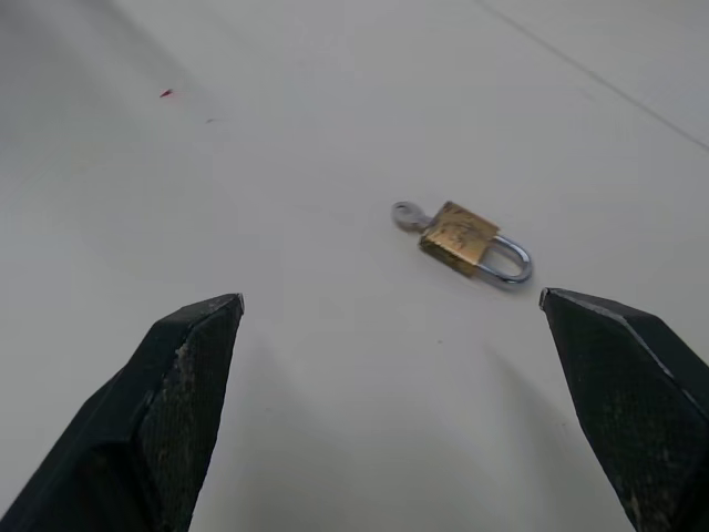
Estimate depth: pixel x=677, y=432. Approximately 61 mm
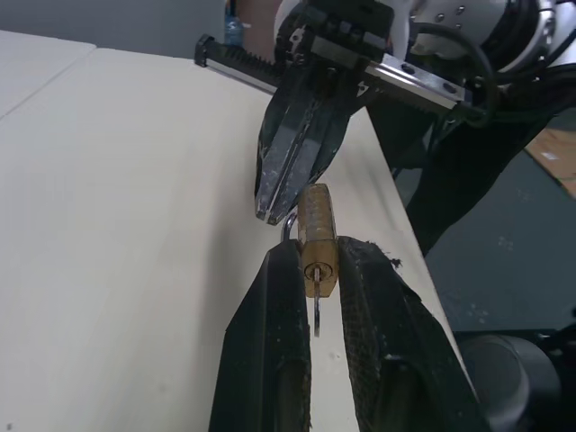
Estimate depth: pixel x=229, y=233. Approximately 261 mm
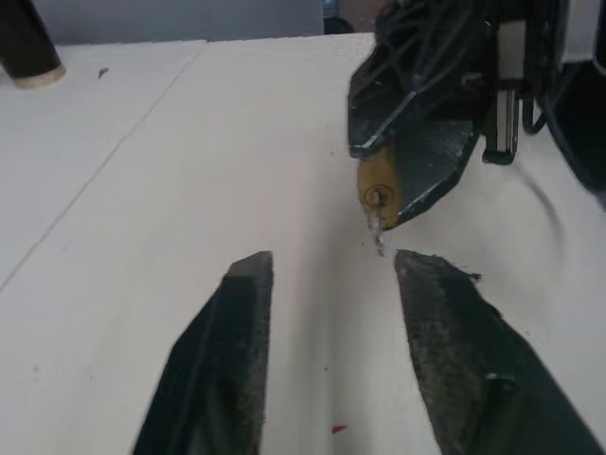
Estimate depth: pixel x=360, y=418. Approximately 163 mm
